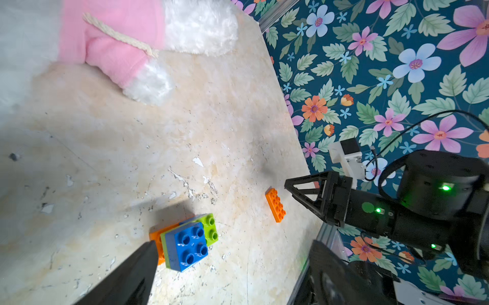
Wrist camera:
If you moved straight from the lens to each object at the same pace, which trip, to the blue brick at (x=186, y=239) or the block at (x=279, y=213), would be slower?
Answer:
the block
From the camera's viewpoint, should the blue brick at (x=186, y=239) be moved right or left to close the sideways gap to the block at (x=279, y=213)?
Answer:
right
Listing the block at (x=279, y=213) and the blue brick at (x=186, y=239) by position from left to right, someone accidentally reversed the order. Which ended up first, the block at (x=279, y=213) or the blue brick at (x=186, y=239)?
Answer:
the block
